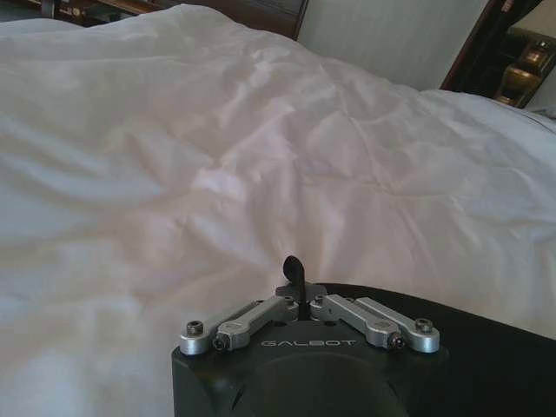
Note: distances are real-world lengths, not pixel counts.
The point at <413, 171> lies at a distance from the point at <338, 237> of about 26.7cm.
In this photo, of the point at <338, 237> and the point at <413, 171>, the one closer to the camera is the point at <338, 237>.
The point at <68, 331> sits 15.9cm from the camera.
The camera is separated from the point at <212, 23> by 110.2cm.
